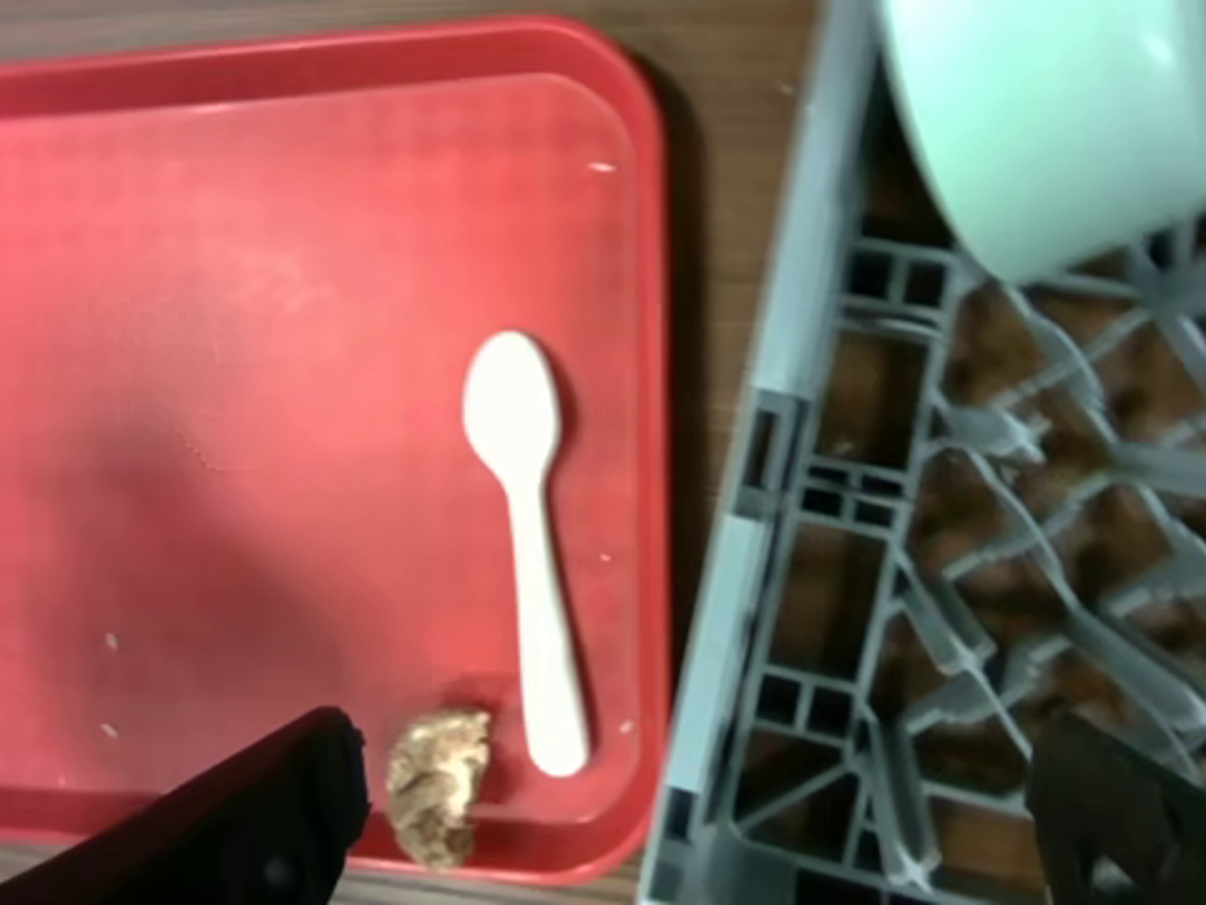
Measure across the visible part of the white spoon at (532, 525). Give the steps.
Real size ≈ 15.7 cm
Edge pixels: (495, 336), (581, 768)
Size in the image = √((581 - 495)² + (768 - 336)²) = 440 px
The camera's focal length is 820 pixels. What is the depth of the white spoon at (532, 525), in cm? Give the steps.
Depth = focal length × real size / size in the image = 820 × 15.7 / 440 = 29.3 cm
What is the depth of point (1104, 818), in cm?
7.8
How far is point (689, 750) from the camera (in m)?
0.198
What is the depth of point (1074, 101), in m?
0.150
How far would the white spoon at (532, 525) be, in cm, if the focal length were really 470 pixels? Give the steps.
Depth = focal length × real size / size in the image = 470 × 15.7 / 440 = 16.8 cm
